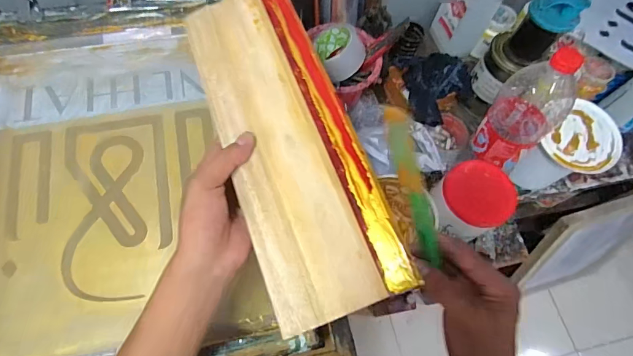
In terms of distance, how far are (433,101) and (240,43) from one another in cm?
45.3

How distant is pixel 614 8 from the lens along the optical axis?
0.761m

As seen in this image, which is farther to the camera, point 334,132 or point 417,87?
point 417,87

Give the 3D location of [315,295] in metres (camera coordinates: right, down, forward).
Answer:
(-0.002, 0.093, 0.305)

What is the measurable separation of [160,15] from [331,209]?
1.621 ft

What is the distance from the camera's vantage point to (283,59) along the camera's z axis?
36.9 cm

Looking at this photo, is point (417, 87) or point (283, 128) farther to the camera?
point (417, 87)

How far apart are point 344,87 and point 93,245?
44.6cm

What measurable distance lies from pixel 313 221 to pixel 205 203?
0.303ft

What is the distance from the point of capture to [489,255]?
67.8 cm

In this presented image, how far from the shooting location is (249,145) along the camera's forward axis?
343 mm

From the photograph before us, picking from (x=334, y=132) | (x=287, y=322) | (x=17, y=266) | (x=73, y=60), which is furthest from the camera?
(x=73, y=60)

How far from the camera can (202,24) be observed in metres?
0.407

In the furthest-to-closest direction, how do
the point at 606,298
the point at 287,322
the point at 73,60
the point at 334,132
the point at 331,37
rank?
the point at 606,298, the point at 331,37, the point at 73,60, the point at 334,132, the point at 287,322

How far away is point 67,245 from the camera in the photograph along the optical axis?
473 mm

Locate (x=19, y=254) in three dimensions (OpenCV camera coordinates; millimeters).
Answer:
(-372, 96, 460)

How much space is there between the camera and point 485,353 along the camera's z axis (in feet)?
1.121

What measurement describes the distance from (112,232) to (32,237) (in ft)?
0.327

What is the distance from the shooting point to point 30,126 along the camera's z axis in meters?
0.527

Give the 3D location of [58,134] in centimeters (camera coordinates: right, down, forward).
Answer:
(-37.6, -6.4, 52.8)

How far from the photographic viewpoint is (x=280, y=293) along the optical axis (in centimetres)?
31.2

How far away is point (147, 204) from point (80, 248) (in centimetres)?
9.6

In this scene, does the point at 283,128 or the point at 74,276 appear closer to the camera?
the point at 283,128
